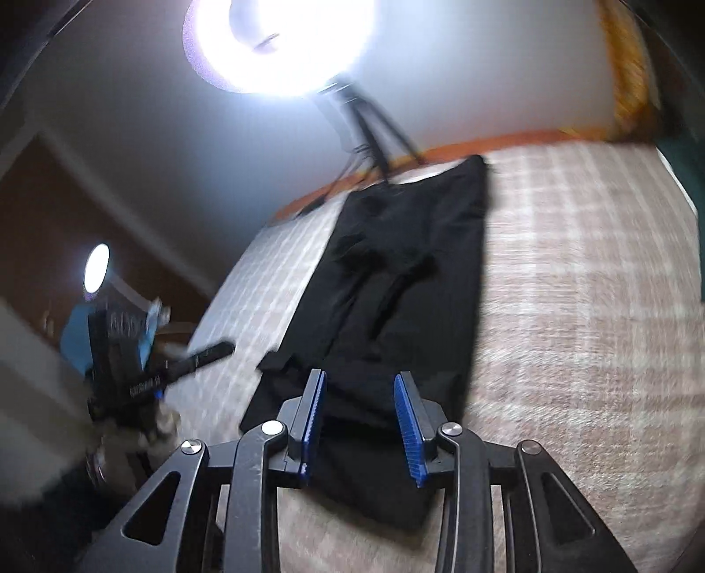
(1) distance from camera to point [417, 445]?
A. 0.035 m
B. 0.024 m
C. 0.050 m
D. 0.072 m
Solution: D. 0.072 m
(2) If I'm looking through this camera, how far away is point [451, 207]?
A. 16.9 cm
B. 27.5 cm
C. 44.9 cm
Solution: B. 27.5 cm
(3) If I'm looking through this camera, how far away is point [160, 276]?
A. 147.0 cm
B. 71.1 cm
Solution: A. 147.0 cm
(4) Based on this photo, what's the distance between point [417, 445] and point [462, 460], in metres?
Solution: 0.015 m.
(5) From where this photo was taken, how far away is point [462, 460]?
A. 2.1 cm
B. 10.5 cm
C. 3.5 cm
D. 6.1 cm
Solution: D. 6.1 cm
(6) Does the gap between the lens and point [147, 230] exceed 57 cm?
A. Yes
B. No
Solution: A. Yes
